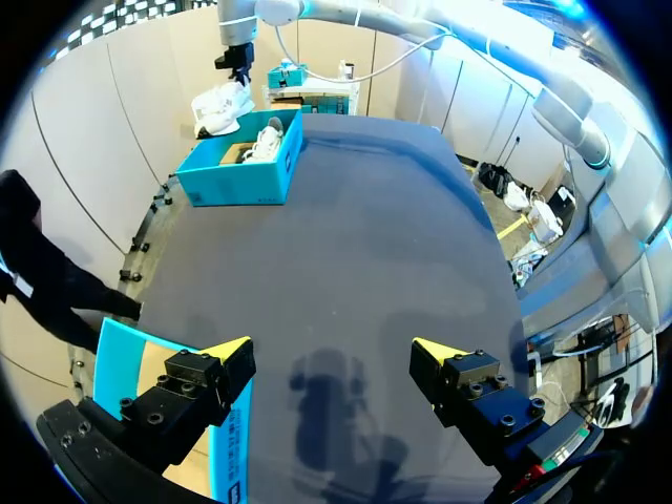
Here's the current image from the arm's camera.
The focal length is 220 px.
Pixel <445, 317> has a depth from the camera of 42.3 centimetres.
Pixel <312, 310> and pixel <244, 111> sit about 55.7 centimetres from each other.
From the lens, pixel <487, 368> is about 6.2 centimetres away.
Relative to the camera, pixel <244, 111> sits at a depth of 48.8 centimetres.
